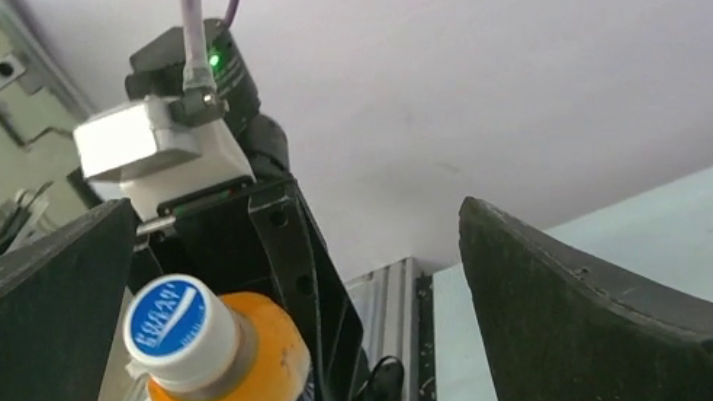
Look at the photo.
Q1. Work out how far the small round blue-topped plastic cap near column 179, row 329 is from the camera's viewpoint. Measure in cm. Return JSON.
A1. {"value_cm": 17.5}

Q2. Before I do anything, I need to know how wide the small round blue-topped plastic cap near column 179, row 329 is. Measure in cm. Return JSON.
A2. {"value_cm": 3.7}

